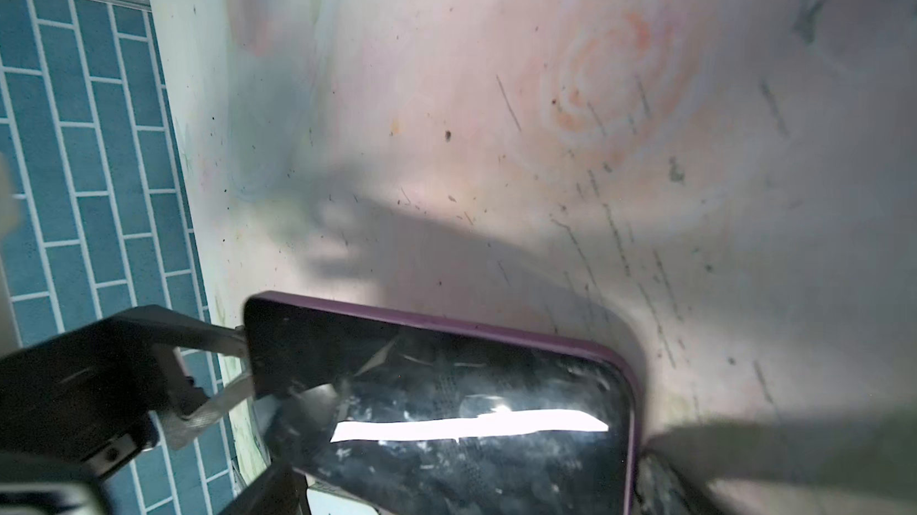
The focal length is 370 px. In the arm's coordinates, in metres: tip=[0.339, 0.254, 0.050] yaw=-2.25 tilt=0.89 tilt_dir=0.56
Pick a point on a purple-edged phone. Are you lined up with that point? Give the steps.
Purple-edged phone: pixel (470, 425)
Going straight down, the gripper lands at: (485, 456)
Offset right in the picture ≈ -0.004 m
Offset up in the picture ≈ 0.007 m
Picture right, in the arm's axes = (cos(yaw), sin(yaw)) = (cos(-2.25), sin(-2.25)) = (-0.628, -0.778)
Picture up, in the arm's axes = (-sin(yaw), cos(yaw)) = (0.778, -0.628)
Move = offset right * picture right + offset up * picture up = -0.004 * (-0.628, -0.778) + 0.007 * (0.778, -0.628) = (0.008, -0.001) m
New position = tip + move = (0.339, 0.254) + (0.008, -0.001) = (0.347, 0.253) m
Length of the move = sqrt(0.008^2 + (-0.001)^2) = 0.008 m
Lined up (within 0.02 m)? 0.008 < 0.02, so yes
